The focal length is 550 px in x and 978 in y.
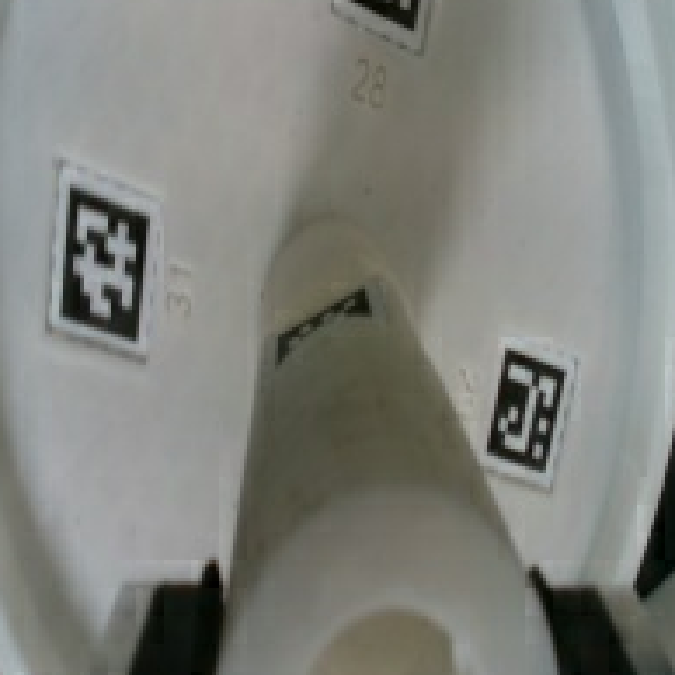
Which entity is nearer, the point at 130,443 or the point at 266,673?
the point at 266,673

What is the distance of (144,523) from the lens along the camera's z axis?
16.0cm

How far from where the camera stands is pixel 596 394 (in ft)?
0.56

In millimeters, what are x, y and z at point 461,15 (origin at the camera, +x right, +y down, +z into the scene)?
(33, -48, 146)

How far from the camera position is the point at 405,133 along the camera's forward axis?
0.492 ft

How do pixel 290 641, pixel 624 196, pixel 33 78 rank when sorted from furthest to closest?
1. pixel 624 196
2. pixel 33 78
3. pixel 290 641

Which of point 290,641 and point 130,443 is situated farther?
point 130,443

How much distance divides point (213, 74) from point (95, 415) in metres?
0.06

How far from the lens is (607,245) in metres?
0.16

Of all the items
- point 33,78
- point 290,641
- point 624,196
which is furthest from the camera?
point 624,196

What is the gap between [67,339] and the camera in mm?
148

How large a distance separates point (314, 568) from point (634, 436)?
13.7 cm

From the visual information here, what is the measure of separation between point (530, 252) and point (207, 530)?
105mm

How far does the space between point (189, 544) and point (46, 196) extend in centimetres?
6.6

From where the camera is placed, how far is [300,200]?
0.491 feet

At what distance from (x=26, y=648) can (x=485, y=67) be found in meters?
0.16

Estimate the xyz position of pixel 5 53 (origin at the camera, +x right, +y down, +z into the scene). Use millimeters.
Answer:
(-81, -39, 135)

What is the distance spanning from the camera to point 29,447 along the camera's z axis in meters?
0.15

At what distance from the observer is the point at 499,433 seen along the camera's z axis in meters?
0.17

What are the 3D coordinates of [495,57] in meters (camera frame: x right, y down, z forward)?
(0.043, -0.043, 0.149)

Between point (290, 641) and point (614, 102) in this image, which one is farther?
point (614, 102)

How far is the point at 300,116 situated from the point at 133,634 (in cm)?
9.0

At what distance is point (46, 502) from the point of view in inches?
6.09
